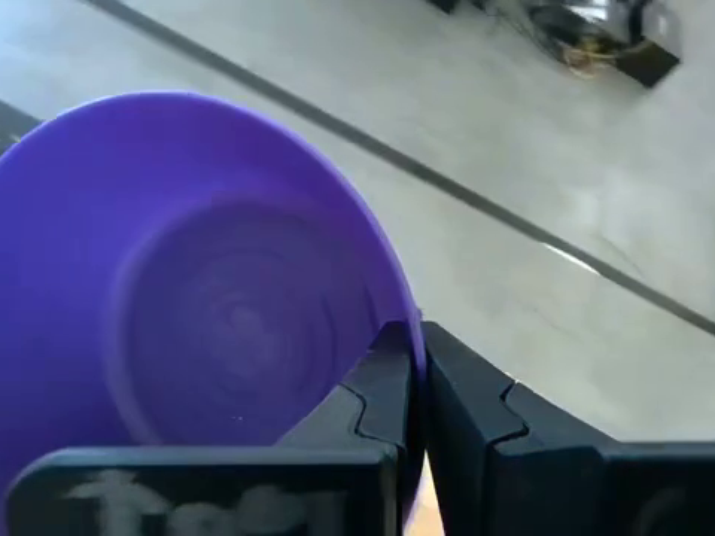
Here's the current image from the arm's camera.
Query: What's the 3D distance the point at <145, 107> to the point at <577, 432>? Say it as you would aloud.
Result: eleven centimetres
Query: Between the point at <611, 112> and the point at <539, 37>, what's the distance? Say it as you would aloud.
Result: fifty-six centimetres
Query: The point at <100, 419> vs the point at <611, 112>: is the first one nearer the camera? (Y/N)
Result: Y
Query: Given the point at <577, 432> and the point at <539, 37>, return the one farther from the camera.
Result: the point at <539, 37>
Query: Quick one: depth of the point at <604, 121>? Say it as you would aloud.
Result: two hundred forty-seven centimetres
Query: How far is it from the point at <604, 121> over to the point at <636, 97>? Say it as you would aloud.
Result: forty-three centimetres
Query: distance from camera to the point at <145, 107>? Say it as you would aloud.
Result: eleven centimetres
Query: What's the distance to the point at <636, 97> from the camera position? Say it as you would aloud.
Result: two hundred sixty-nine centimetres
